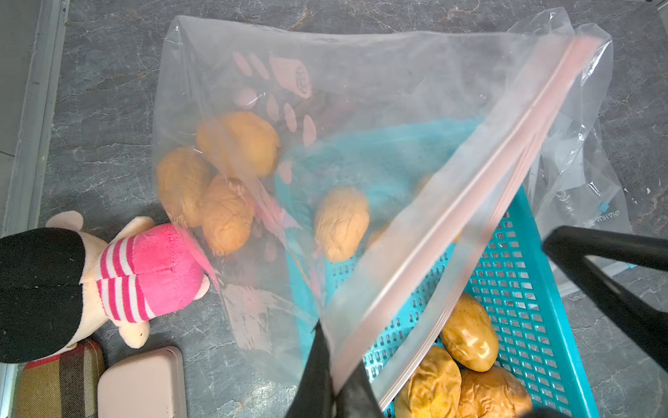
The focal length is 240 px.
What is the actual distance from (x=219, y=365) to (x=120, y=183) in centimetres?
24.6

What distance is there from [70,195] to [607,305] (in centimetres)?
49.7

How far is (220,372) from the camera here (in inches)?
11.80

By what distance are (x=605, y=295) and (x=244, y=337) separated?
1.042ft

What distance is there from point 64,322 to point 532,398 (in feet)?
1.59

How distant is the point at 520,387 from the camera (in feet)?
0.91

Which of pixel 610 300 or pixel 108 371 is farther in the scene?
pixel 108 371

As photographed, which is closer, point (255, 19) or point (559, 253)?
point (559, 253)

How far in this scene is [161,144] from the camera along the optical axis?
0.33m

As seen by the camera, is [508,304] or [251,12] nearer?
[508,304]

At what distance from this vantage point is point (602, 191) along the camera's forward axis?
1.322ft

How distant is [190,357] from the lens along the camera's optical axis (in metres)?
0.30

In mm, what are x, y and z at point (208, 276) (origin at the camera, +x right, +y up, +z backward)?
(-150, -74, -299)

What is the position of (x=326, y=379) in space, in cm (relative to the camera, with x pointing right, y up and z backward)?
(-0.2, -4.4, -7.1)

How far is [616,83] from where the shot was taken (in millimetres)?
453

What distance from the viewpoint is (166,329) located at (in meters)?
0.30

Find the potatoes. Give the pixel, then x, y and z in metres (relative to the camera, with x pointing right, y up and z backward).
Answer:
(228, 214), at (-0.111, -0.004, -0.260)

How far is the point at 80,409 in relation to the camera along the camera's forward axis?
0.835 feet

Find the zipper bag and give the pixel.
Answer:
[365, 100]
